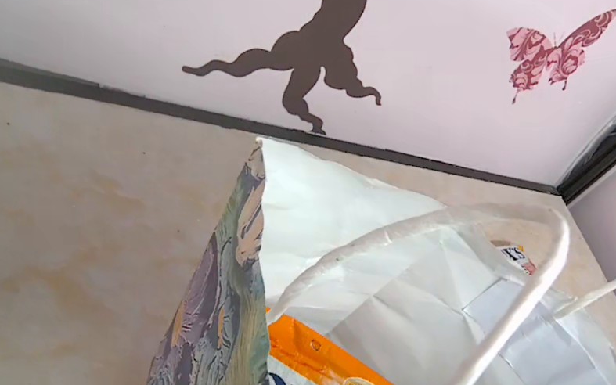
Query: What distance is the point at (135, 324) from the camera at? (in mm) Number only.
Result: 432
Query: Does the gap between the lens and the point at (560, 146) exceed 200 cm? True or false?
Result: false
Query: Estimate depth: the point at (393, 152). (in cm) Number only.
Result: 77.6
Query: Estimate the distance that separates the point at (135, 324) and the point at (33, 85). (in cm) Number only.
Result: 24.8
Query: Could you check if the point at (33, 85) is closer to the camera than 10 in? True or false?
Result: false
